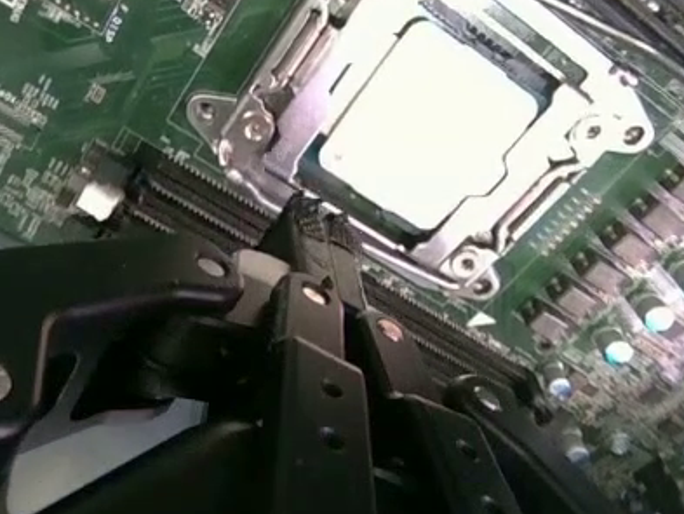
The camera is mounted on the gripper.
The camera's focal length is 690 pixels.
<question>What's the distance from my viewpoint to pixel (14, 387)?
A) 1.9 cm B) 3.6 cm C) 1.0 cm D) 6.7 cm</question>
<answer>D</answer>
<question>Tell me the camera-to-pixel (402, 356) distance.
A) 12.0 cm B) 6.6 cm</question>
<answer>A</answer>
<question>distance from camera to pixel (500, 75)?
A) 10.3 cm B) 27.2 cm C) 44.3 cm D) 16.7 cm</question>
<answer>D</answer>
